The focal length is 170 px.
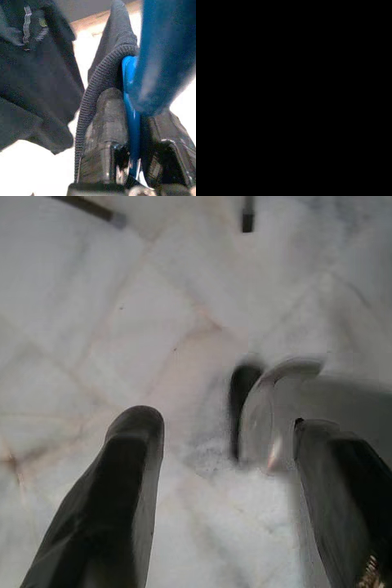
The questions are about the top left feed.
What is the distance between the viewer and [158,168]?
6.2 centimetres

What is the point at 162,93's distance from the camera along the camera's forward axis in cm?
6.6

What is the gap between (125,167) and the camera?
0.203 feet

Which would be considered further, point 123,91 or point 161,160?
point 123,91

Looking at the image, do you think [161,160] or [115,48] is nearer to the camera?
[161,160]

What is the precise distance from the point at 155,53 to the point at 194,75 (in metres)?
0.019

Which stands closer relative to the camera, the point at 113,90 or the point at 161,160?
the point at 161,160

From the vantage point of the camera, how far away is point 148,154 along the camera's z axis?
0.208 feet

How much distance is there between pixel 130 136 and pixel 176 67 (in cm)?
3.2

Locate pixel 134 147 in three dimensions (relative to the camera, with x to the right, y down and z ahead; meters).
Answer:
(0.015, 0.020, 0.070)

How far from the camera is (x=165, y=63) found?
0.061 m

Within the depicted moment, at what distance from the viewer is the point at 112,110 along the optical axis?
0.223ft

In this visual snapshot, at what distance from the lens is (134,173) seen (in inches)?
2.90

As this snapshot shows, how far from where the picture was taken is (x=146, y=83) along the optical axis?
6.8 centimetres

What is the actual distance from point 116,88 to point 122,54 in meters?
0.019

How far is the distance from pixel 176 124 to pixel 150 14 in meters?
0.041

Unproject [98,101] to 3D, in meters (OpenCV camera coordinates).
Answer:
(0.000, 0.002, 0.086)

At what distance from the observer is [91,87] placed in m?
0.097

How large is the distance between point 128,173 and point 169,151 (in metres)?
0.019

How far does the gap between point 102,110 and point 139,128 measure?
1.7 centimetres

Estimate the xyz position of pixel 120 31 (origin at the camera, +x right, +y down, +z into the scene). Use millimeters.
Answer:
(17, -50, 124)
